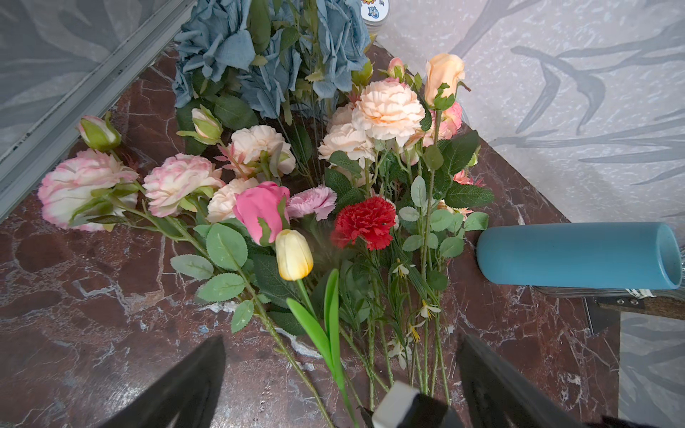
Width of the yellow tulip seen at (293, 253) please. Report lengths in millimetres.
Probably around 31 millimetres.

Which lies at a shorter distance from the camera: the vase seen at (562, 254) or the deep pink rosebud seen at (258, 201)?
Looks like the deep pink rosebud.

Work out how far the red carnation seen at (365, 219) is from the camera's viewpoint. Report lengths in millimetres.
248 millimetres, roughly.

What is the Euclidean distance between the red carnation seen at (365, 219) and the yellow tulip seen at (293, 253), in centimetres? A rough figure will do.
Approximately 8 centimetres.

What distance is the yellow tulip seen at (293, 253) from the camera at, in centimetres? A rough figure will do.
Close to 21 centimetres.

